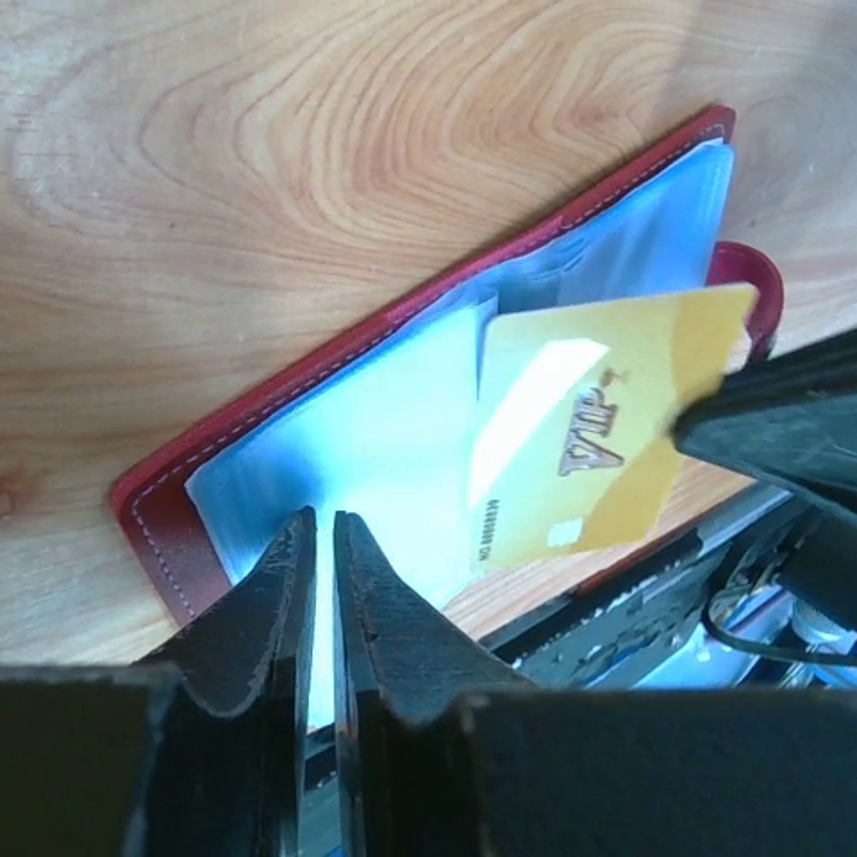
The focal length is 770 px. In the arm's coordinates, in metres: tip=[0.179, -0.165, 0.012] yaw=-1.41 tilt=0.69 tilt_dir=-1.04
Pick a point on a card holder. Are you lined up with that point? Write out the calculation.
Card holder: at (156, 509)
Where the gripper would land, going straight down: (296, 501)
Offset right in the image: about -0.031 m
Offset up in the image: about 0.017 m
Image right, in the arm's axes = (cos(yaw), sin(yaw)) = (cos(-1.41), sin(-1.41)) = (0.160, -0.987)
Image up, in the arm's axes = (-sin(yaw), cos(yaw)) = (0.987, 0.160)
Move = offset right * image right + offset up * image up = -0.031 * (0.160, -0.987) + 0.017 * (0.987, 0.160) = (0.012, 0.033) m
New position = tip + move = (0.179, -0.165) + (0.012, 0.033) = (0.191, -0.132) m
Length of the move = sqrt(0.012^2 + 0.033^2) = 0.035 m
Lined up (within 0.02 m)? 0.035 >= 0.02, so no
